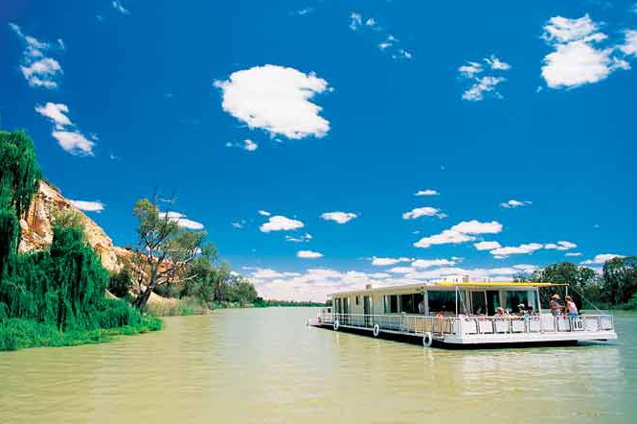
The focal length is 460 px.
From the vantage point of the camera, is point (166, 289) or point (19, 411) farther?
point (166, 289)

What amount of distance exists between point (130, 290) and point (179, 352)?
4455 cm

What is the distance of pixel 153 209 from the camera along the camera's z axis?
50.1 metres

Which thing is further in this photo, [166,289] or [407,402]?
[166,289]

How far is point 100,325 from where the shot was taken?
2673 cm

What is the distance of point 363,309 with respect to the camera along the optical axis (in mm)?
32788

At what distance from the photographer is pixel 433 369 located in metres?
15.3

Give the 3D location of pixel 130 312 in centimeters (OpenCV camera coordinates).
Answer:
(-1269, 676, 3082)

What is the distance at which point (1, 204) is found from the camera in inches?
756

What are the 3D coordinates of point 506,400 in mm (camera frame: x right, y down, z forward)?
(4102, 4123, 10537)

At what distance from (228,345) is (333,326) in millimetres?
14686

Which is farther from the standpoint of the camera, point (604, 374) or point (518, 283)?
point (518, 283)

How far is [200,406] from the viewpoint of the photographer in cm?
994

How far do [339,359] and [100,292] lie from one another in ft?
49.6

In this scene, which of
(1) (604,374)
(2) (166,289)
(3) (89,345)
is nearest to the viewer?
(1) (604,374)

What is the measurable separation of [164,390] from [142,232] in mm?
41653

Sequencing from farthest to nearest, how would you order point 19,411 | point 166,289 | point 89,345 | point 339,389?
point 166,289, point 89,345, point 339,389, point 19,411

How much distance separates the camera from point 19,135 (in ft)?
69.1

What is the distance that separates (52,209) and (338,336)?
3456 cm

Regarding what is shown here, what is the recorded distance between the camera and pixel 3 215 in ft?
62.2

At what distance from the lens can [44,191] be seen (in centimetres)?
4961

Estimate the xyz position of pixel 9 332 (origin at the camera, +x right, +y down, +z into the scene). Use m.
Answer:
(-13.31, 5.17, 19.38)

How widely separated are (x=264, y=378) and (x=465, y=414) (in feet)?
21.1
